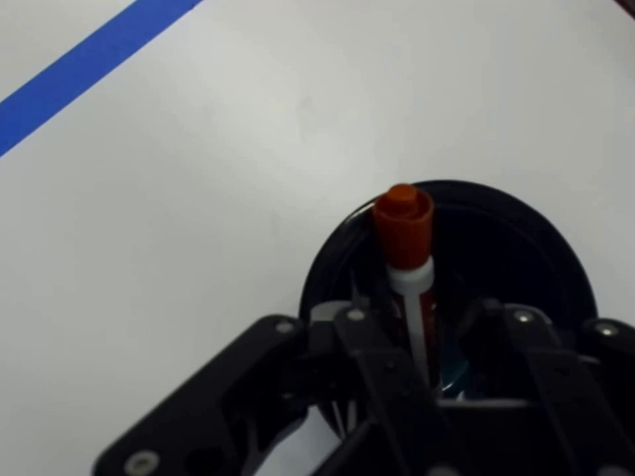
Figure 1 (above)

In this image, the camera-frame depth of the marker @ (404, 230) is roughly 0.149m.
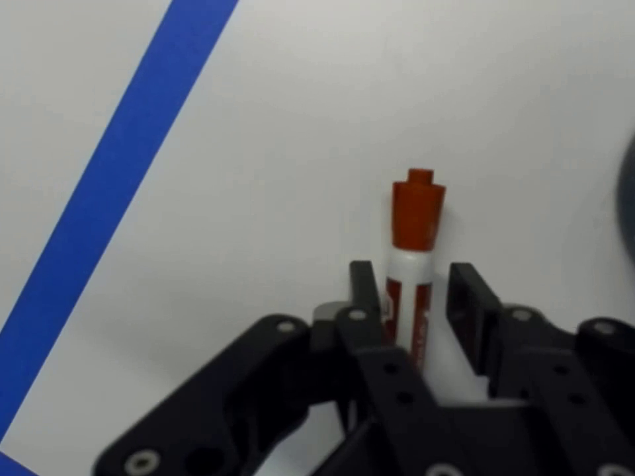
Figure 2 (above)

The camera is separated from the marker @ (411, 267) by 0.169m.
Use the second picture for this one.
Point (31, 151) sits 0.203m from the camera.
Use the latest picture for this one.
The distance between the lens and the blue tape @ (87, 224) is 0.203m.
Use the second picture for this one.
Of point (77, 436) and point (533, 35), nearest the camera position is point (533, 35).
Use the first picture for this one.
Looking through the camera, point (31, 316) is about 0.237m away.
